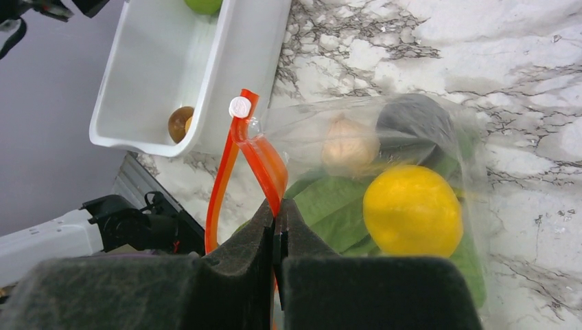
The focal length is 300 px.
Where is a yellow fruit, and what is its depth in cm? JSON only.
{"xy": [413, 220], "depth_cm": 21.8}
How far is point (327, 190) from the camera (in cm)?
26.7
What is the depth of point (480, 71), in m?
0.319
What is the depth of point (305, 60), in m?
0.464
